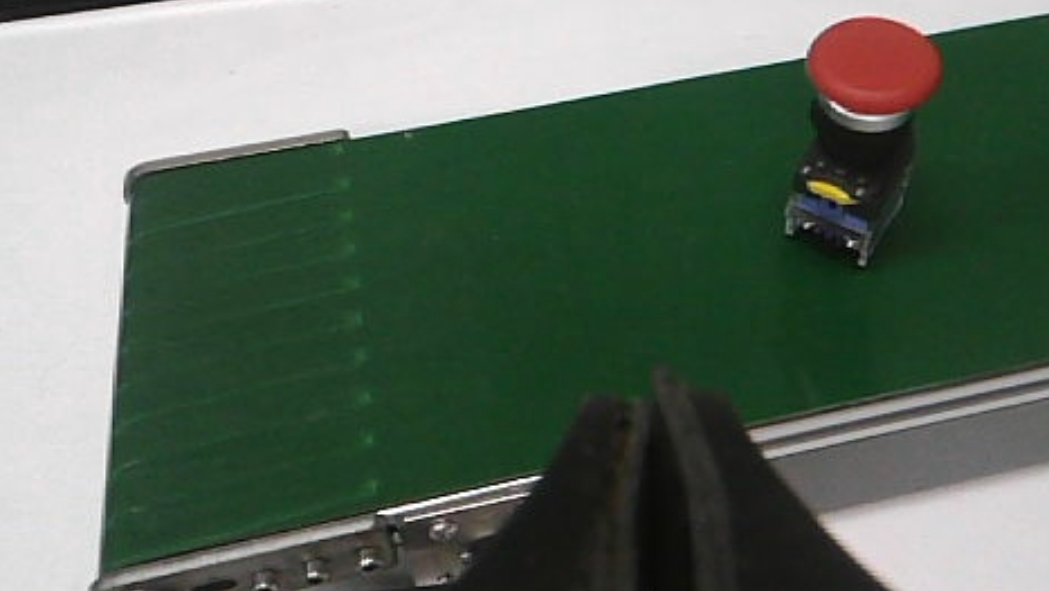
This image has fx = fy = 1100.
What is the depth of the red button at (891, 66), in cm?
29.8
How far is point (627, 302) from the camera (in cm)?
35.7
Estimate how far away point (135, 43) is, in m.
0.543
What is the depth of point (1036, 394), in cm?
34.7
